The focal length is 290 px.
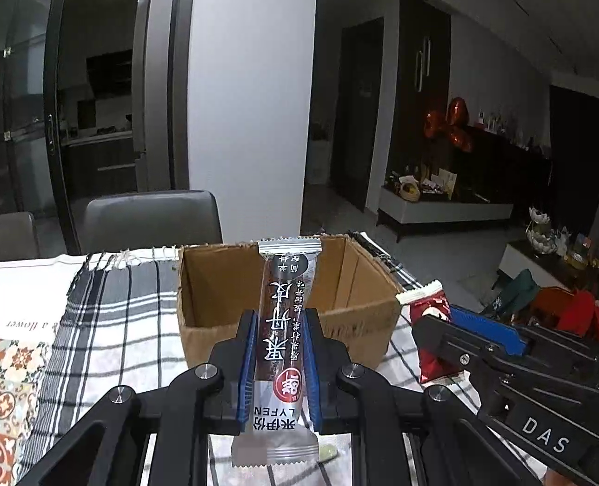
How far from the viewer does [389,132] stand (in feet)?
7.89

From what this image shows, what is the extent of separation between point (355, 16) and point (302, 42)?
2.19 meters

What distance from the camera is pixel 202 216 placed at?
2.241 feet

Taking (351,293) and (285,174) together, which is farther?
(285,174)

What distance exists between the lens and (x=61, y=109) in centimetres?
232.9

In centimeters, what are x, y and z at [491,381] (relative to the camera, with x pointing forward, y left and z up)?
(8.1, -7.4, -5.2)

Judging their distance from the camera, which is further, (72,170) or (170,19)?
(72,170)

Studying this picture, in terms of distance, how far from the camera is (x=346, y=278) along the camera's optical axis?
418mm

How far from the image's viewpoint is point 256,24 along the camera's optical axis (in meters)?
1.04

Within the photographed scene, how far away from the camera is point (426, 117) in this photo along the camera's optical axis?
2311mm

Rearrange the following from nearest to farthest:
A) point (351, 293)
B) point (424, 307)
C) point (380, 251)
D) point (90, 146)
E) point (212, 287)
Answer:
point (424, 307)
point (212, 287)
point (351, 293)
point (380, 251)
point (90, 146)

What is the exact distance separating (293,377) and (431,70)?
9.621 ft

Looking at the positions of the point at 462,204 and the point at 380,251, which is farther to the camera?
the point at 462,204

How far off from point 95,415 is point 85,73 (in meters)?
3.83

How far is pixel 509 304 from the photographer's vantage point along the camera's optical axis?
0.52m

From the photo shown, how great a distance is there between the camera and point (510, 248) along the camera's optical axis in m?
1.65

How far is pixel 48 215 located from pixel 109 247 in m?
1.17

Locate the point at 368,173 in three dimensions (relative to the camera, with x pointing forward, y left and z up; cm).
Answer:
(287.1, -72.2, 72.2)

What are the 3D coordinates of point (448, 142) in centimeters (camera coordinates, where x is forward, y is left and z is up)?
(242.9, -148.0, 98.0)

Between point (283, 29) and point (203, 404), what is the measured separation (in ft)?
4.83

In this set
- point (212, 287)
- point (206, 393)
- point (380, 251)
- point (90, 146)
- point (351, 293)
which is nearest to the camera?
point (206, 393)

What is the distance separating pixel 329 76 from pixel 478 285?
9.598 feet

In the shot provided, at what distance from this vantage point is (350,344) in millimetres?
292
